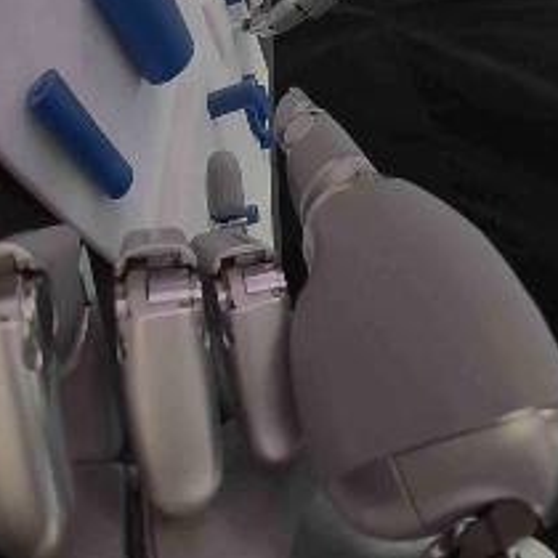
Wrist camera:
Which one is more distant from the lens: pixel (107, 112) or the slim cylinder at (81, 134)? pixel (107, 112)
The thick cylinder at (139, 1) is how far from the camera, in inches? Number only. 5.2
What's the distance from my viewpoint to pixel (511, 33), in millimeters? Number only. 757
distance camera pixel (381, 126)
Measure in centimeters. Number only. 77.1
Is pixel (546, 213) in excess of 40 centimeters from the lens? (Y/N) Y
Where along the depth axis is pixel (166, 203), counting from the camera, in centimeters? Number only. 18.9
